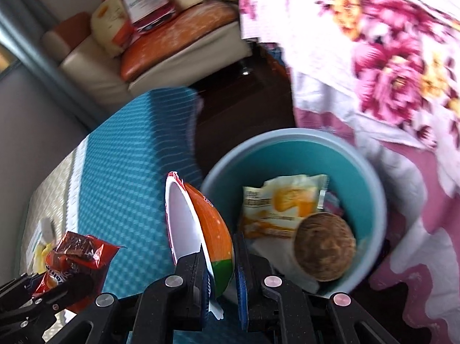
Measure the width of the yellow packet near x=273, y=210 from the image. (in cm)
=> Looks like 11.3 centimetres.
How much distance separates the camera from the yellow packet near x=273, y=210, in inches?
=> Roughly 13.0 inches from the viewpoint.
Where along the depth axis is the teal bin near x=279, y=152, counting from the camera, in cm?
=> 31.4 centimetres or so.
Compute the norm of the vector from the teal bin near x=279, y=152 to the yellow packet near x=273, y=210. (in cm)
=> That's roughly 8.7 centimetres.
